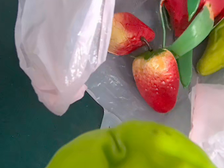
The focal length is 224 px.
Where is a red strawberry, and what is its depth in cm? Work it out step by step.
Position in the image: (155, 84)
Edges: (151, 52), (164, 113)
Apparent span = √((164 − 151)² + (113 − 52)²) = 62 px
Physical span ≈ 7.5 cm
Depth = focal length × physical span ÷ apparent span = 224 × 7.5 ÷ 62 = 27.1 cm
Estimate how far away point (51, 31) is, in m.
0.131
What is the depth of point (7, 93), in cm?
25.1
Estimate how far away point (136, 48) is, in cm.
28.4
